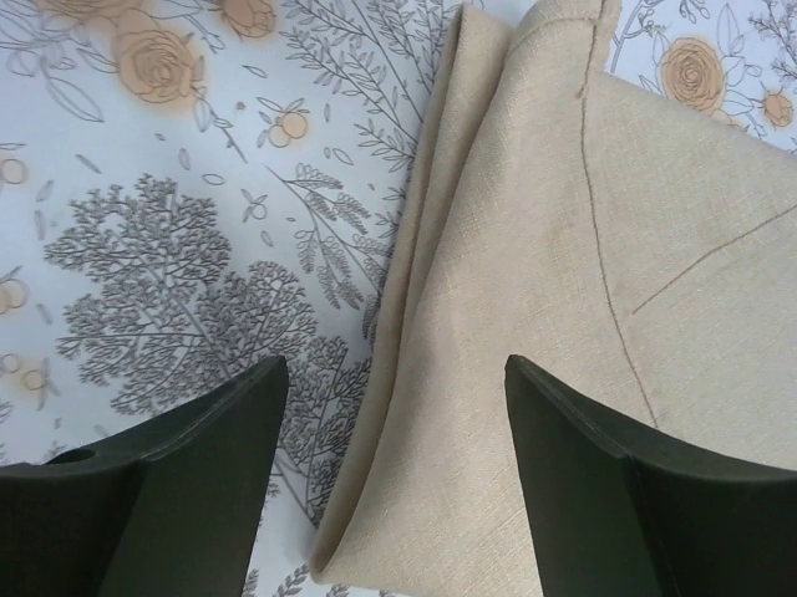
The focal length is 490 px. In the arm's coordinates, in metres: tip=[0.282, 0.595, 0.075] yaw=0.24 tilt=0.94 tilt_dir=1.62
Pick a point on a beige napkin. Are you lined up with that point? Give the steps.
Beige napkin: at (595, 230)
Spot straight below the gripper: (364, 356)
Error right in the picture ≈ 0.102 m
Error up in the picture ≈ 0.054 m
Picture right, in the arm's axes = (cos(yaw), sin(yaw)) = (cos(0.24), sin(0.24)) = (0.971, 0.238)
Picture up, in the arm's axes = (-sin(yaw), cos(yaw)) = (-0.238, 0.971)
Move = error right × picture right + error up × picture up = 0.102 × (0.971, 0.238) + 0.054 × (-0.238, 0.971) = (0.086, 0.077) m
New position = tip + move = (0.282, 0.595) + (0.086, 0.077) = (0.368, 0.672) m
Length of the move = √(0.086² + 0.077²) = 0.115 m
Lined up (within 0.02 m)? 0.115 ≥ 0.02, so no
